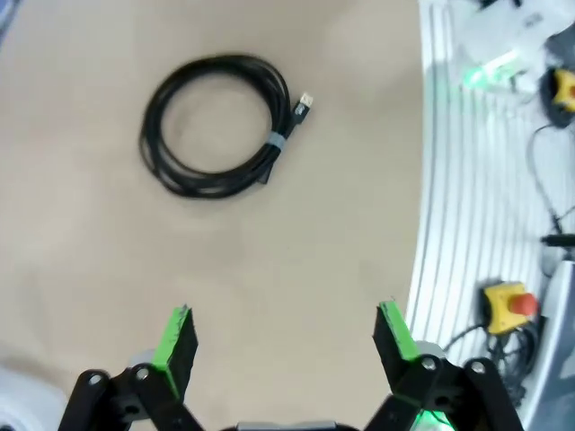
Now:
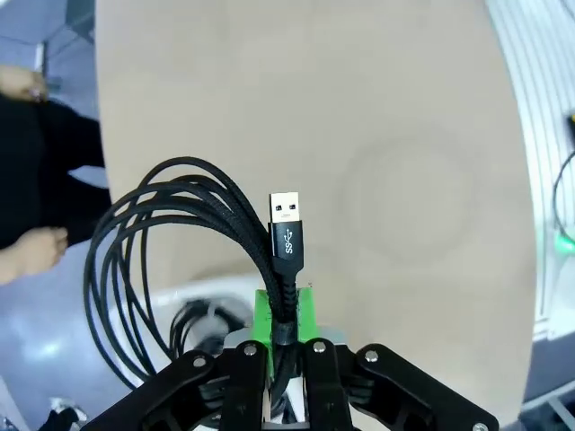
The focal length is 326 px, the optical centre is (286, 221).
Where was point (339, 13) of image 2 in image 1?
[225, 121]
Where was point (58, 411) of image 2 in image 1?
out of view
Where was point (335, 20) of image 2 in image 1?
[217, 130]
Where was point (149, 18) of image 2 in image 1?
[40, 51]
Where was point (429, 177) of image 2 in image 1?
[260, 356]
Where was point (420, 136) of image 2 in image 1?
[264, 308]
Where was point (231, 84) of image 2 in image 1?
[76, 172]
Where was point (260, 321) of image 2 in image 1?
moved
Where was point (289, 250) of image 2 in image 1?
moved
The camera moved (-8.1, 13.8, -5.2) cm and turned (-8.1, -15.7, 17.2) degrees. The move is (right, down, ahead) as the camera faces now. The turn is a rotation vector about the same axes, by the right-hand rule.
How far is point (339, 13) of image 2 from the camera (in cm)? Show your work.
Same point in image 1: (225, 121)
Lens distortion: too large to triangulate
Estimated depth ≈ 36.4 cm
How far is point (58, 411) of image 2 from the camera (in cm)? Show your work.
Same point in image 1: out of view, so can't triangulate
Estimated depth ≈ 174.4 cm
